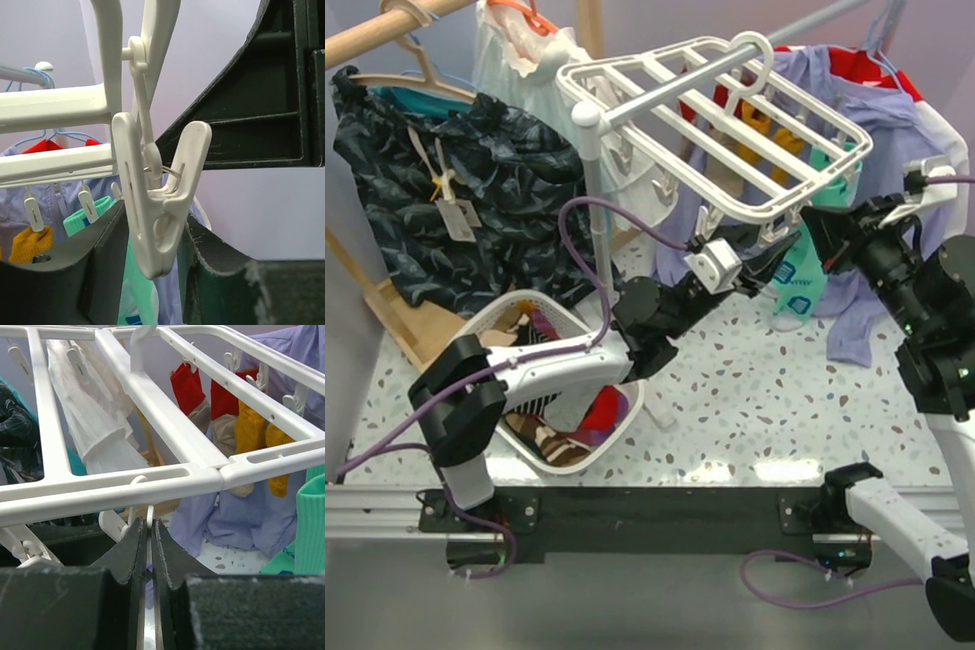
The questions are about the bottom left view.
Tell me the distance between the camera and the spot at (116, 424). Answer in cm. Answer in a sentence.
From the viewpoint of this photo, the spot at (116, 424) is 40.3 centimetres away.
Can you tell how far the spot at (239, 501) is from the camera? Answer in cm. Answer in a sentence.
From the viewpoint of this photo, the spot at (239, 501) is 57.3 centimetres away.
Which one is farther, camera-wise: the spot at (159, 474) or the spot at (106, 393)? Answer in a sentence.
Of the pair the spot at (159, 474) and the spot at (106, 393), the one farther out is the spot at (106, 393).
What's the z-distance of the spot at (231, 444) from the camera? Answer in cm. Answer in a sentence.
The spot at (231, 444) sits 48.8 centimetres from the camera.
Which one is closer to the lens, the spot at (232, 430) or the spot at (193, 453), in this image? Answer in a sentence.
Looking at the spot at (232, 430) and the spot at (193, 453), what sits nearer the lens is the spot at (193, 453).
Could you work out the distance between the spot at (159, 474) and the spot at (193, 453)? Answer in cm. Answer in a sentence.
The segment joining the spot at (159, 474) and the spot at (193, 453) has a length of 3.3 centimetres.
